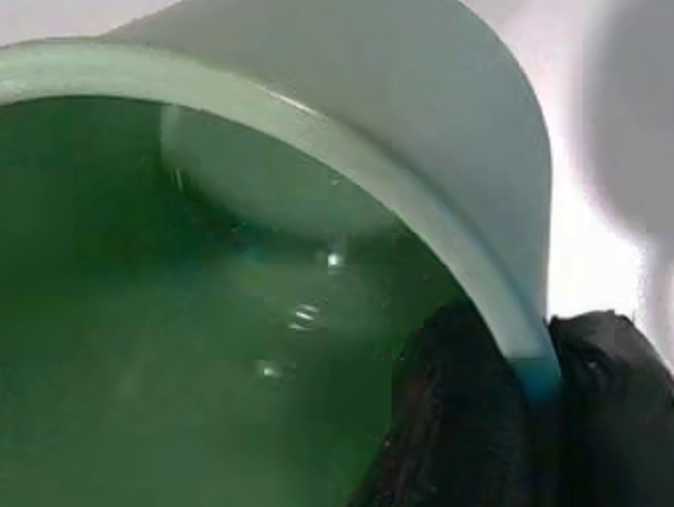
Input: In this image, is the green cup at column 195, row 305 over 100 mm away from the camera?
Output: Yep
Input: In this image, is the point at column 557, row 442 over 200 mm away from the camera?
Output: Nope
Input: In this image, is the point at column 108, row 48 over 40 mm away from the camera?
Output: Yep
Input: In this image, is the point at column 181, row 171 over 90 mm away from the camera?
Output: Yep
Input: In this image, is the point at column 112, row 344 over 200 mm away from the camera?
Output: Nope
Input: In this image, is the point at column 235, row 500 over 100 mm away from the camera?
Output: Yep
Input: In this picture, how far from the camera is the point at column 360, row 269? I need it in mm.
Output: 165 mm
